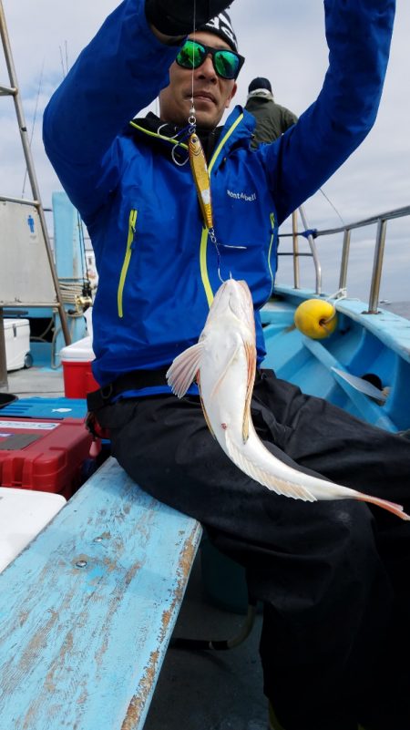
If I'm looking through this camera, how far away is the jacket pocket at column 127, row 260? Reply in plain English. About 1.208 m from the camera.
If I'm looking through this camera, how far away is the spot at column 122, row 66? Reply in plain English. About 0.966 m from the camera.
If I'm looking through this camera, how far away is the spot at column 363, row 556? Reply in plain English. About 0.962 m from the camera.
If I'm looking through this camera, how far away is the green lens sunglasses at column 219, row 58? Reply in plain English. About 1.292 m from the camera.
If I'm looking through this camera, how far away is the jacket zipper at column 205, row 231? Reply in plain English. About 1.240 m from the camera.
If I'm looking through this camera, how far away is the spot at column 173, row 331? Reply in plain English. About 1.181 m from the camera.
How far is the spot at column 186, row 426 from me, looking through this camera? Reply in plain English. Its depth is about 1.114 m.
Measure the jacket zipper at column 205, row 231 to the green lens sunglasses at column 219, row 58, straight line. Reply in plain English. Around 0.359 m.
